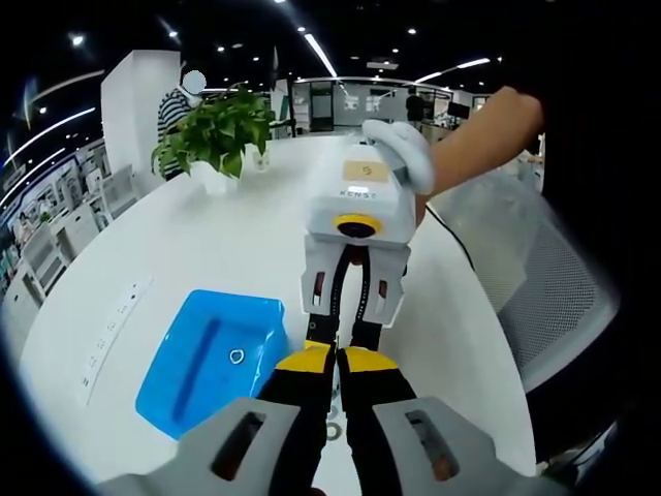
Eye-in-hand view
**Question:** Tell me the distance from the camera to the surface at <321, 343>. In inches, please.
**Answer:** 6.2in

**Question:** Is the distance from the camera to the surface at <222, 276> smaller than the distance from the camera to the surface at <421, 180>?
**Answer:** no

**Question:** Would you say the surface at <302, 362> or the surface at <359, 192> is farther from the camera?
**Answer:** the surface at <359, 192>

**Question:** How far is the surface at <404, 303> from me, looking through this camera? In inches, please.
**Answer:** 10.7in

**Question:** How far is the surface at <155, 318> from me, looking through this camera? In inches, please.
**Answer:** 9.2in

